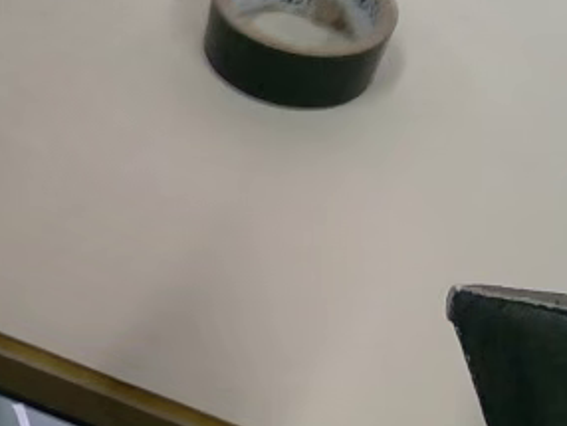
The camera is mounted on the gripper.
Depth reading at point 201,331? Point 201,331 appears at a camera distance of 18.2 centimetres.
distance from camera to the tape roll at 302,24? Seen from the camera, the tape roll at 302,24 lies at a depth of 25.0 centimetres.
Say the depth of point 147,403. Relative to the camera, point 147,403 sits at a depth of 16.7 centimetres.
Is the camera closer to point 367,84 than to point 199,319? No.
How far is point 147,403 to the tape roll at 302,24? The real-world distance between point 147,403 and the tape roll at 302,24 is approximately 13.4 centimetres.
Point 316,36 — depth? From the viewpoint of this photo, point 316,36 is 24.9 centimetres away.
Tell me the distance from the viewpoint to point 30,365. The distance from the camera to point 30,365 is 16.7 centimetres.
